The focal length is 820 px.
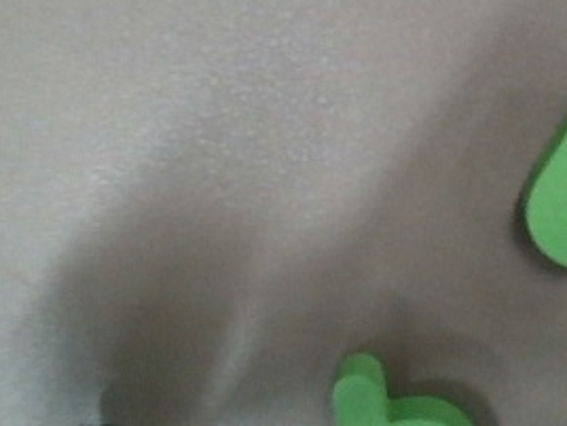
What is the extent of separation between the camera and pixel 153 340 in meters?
0.15

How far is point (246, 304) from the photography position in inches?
5.76

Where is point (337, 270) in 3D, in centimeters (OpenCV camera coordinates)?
(1.0, 1.0, 14.1)

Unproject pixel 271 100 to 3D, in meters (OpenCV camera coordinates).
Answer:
(-0.002, -0.018, 0.135)

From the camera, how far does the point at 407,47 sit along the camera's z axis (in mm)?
128

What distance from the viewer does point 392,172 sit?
13.4cm

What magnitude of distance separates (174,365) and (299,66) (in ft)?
0.19

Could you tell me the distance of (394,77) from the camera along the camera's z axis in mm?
130

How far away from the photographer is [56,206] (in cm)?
14.8

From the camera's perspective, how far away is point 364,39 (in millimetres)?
129

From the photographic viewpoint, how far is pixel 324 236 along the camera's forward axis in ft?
0.46

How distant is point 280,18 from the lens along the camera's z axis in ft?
0.43

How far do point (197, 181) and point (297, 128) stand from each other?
0.064 ft

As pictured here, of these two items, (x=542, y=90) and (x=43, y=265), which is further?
(x=43, y=265)

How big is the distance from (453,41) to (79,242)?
0.239ft

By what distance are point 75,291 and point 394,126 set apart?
64 millimetres

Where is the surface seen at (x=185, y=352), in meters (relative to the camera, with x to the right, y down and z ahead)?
(-0.017, 0.025, 0.151)

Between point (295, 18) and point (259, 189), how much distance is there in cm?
2.9
